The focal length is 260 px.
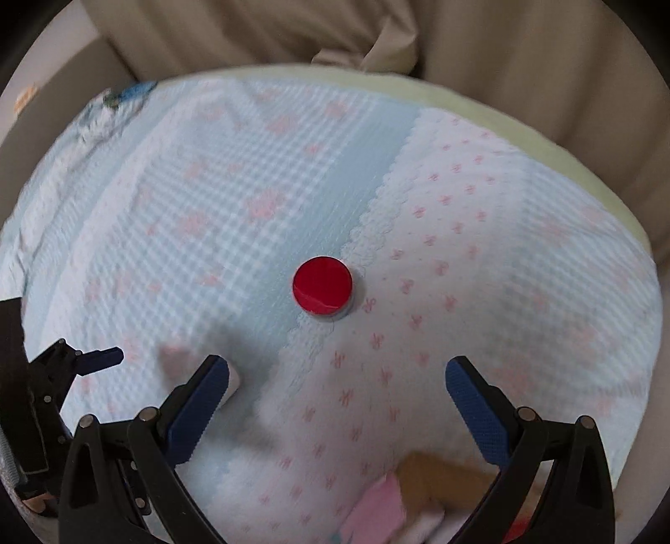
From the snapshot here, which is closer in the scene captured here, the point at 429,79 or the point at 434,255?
the point at 434,255

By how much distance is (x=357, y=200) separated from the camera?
0.855 feet

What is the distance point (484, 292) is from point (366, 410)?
0.505 feet

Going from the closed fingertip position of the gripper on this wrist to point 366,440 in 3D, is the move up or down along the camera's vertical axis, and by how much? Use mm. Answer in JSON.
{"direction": "down", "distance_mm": 99}

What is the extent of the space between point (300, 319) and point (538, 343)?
23.8cm

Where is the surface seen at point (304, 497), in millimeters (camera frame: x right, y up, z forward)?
(-30, -201, 178)

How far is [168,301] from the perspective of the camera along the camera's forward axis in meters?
0.254

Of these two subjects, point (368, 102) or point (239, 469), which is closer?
point (239, 469)

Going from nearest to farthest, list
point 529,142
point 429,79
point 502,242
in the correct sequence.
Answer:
1. point 502,242
2. point 529,142
3. point 429,79

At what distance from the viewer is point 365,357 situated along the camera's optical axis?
21.4cm

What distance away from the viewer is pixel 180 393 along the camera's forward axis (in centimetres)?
7.5

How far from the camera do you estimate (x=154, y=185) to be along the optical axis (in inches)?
12.66

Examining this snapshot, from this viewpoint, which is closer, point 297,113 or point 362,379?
point 362,379

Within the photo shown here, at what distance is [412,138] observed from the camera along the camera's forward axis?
0.280 meters

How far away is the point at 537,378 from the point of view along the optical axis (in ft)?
0.592

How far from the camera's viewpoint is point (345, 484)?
0.180 metres

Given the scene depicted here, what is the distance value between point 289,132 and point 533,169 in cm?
34.5

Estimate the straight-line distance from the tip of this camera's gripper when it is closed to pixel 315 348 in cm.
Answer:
9.7

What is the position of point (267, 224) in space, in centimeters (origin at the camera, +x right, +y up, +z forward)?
(-7.5, 6.6, 26.6)

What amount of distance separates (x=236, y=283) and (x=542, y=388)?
332mm

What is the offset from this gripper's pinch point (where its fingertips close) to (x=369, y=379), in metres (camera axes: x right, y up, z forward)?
(0.027, -0.045, 0.079)

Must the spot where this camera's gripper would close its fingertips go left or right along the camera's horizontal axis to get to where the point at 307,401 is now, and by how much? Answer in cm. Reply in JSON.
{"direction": "left", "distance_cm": 2.6}

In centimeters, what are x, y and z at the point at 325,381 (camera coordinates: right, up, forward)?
(-0.9, -8.4, 21.3)

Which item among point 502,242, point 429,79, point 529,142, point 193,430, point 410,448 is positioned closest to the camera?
point 193,430

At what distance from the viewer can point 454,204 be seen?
246mm

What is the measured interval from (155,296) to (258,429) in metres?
0.200

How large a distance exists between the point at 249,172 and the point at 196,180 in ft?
0.290
